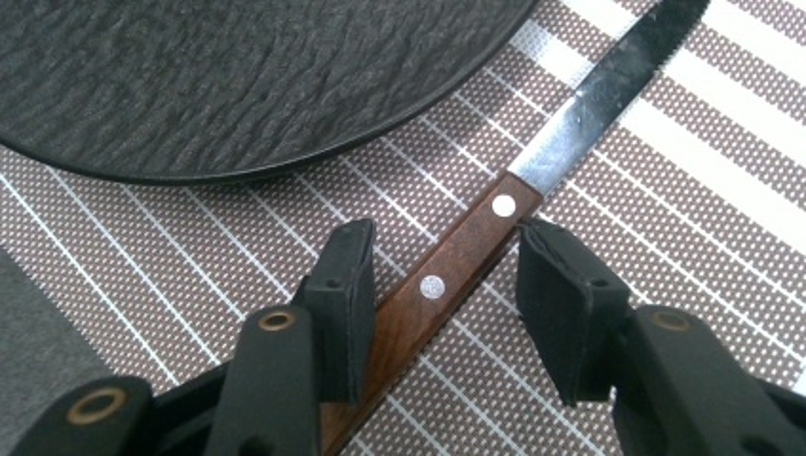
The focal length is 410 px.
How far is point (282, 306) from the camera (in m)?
0.069
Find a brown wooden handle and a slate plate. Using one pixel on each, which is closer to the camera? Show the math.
Brown wooden handle: pixel (413, 316), depth ~ 9.1 cm
Slate plate: pixel (164, 90), depth ~ 11.5 cm
Depths: 9.1 < 11.5
Closer to the camera: brown wooden handle
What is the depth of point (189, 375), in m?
0.110
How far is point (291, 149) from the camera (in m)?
0.101
